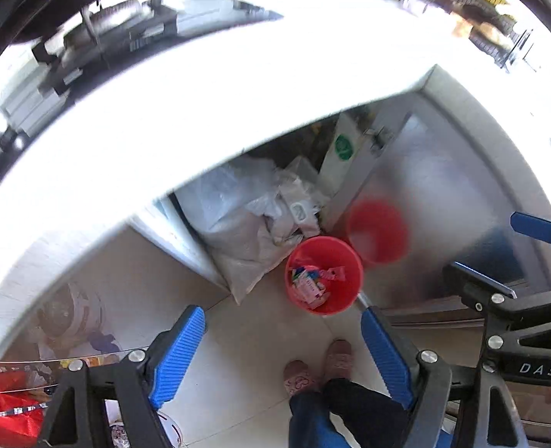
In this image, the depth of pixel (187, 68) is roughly 4.7 in.
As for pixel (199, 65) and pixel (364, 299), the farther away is pixel (364, 299).
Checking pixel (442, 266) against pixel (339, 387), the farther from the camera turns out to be pixel (339, 387).
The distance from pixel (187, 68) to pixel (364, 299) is 31.6 in.
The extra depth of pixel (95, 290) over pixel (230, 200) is 13.8 in.
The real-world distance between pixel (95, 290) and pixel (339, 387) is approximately 41.0 in.
